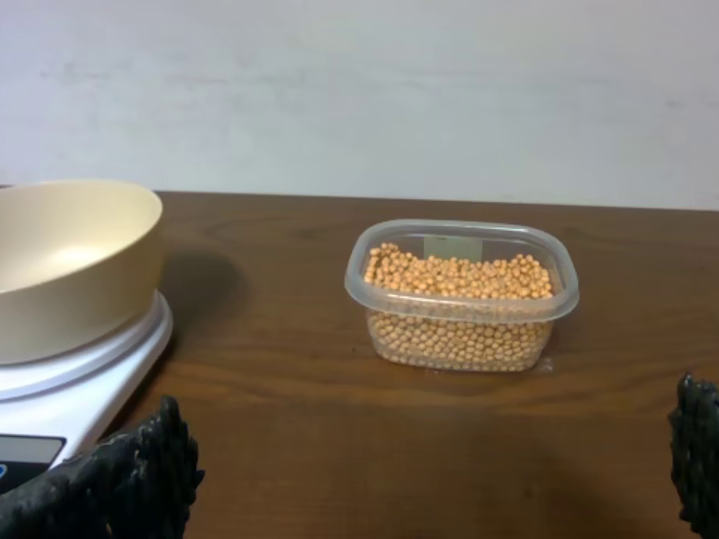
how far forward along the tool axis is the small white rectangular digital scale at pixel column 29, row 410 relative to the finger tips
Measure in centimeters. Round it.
15 centimeters.

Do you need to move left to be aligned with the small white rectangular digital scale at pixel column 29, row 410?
Yes.

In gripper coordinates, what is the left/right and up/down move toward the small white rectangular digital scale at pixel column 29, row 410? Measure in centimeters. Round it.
Left 23 centimeters, then down 12 centimeters.

